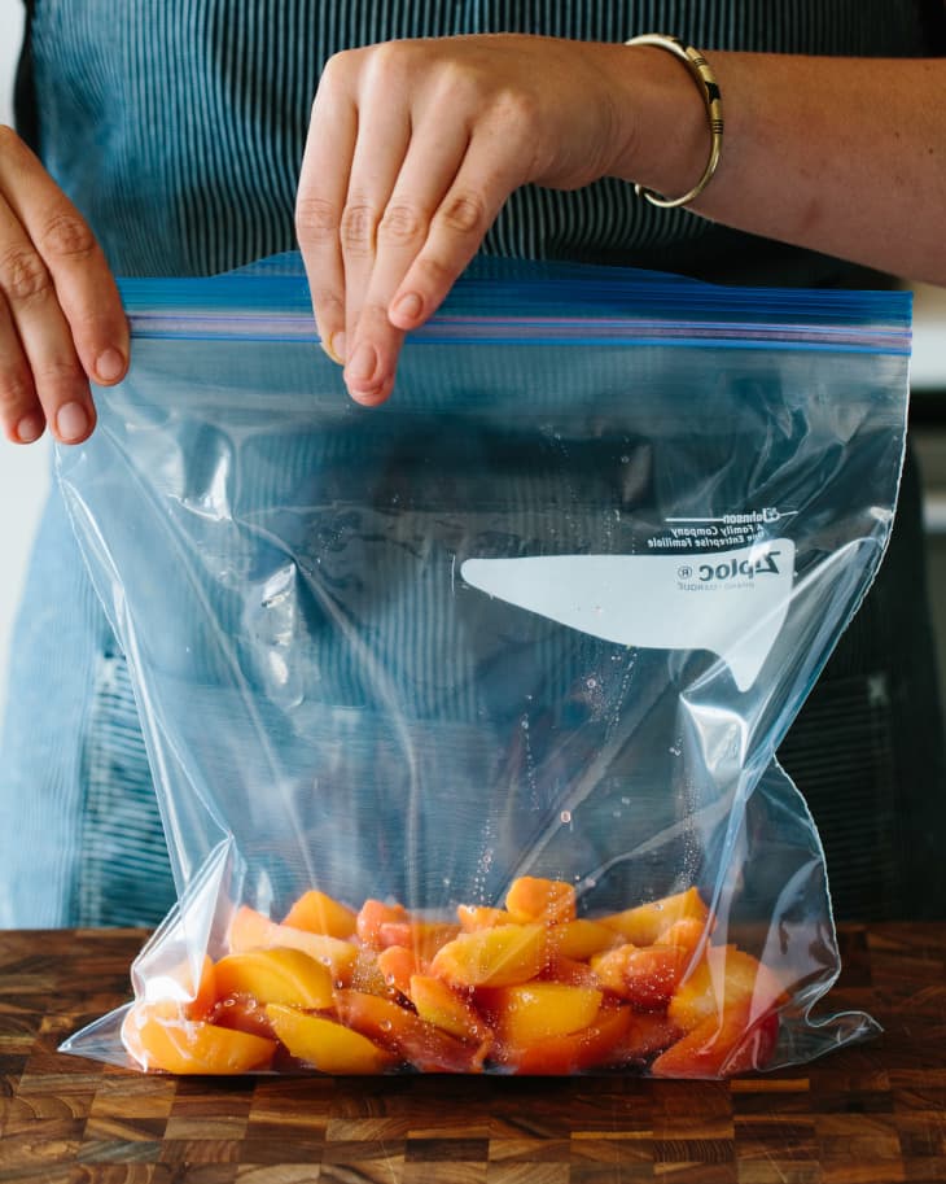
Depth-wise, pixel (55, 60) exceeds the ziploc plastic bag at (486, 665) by 148mm.
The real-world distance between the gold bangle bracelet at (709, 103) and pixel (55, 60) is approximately 294mm.
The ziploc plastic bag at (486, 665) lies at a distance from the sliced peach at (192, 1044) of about 156mm.
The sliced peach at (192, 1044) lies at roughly 732mm from the camera.
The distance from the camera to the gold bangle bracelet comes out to 736mm.
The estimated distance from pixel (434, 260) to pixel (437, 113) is 44mm.
